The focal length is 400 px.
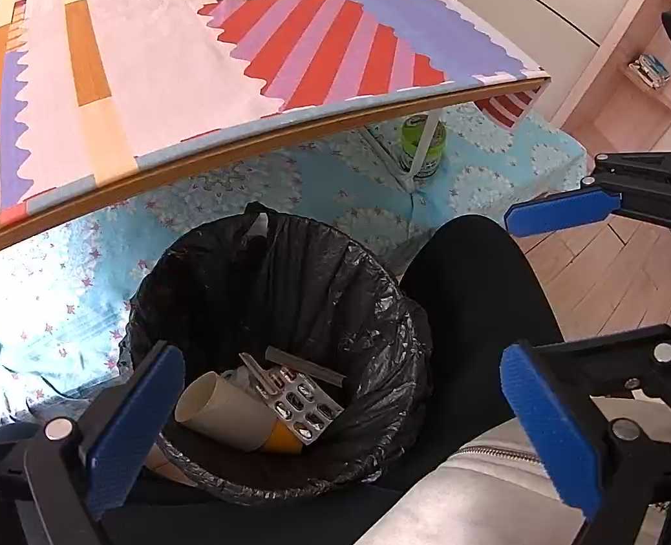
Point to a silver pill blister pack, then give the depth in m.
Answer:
(298, 405), 0.394 m

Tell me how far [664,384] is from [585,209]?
0.337ft

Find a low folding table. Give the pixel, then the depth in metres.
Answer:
(178, 66), 0.247 metres

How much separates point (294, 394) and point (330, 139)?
399 millimetres

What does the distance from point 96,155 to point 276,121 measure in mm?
114

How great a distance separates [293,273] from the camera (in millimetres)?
365

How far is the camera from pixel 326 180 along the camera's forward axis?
565mm

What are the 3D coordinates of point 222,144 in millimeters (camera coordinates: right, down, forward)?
(-67, -74, 219)

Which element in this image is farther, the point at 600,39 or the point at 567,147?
the point at 600,39

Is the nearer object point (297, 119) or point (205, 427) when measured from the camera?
point (297, 119)

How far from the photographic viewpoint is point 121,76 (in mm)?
229

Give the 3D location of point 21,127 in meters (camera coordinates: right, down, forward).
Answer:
(-0.210, -0.089, 0.188)

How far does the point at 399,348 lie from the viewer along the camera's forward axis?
337mm

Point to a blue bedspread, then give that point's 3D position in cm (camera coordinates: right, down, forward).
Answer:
(495,163), at (31.5, -21.0, 71.3)

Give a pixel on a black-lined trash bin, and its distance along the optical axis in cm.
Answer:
(392, 311), 33.3 cm

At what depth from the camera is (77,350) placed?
1.252 feet

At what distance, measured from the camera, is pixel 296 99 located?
0.830 feet

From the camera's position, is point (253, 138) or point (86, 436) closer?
point (86, 436)

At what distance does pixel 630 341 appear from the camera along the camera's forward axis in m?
0.095

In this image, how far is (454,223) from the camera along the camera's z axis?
50.4 cm

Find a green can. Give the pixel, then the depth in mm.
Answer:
(424, 147), 544 mm

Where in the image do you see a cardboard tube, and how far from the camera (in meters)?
(220, 412), 0.310 meters

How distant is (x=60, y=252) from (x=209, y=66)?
1.067 ft
